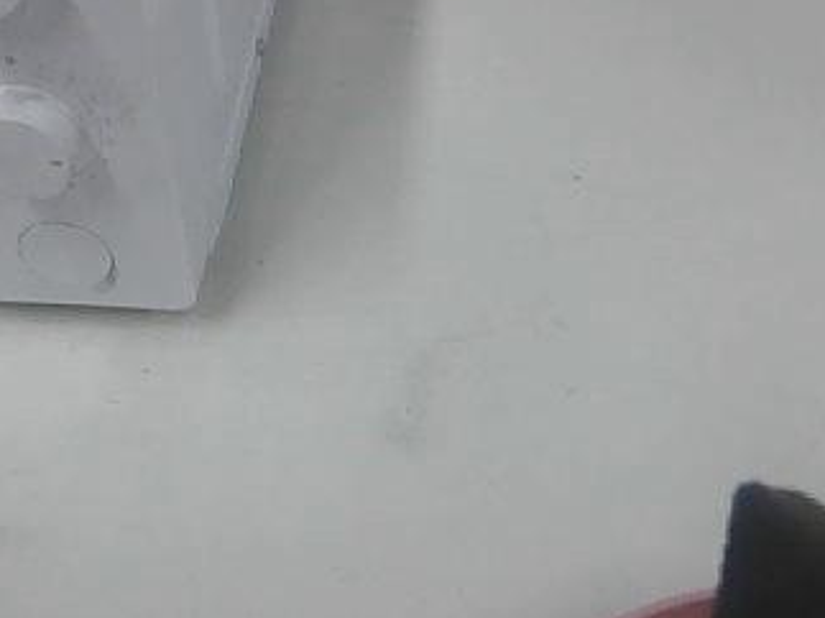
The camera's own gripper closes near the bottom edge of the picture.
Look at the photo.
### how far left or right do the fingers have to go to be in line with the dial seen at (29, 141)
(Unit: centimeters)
9.6 centimeters to the left, more or less.

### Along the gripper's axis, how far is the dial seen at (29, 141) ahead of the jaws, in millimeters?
The dial seen at (29, 141): 300 millimeters.

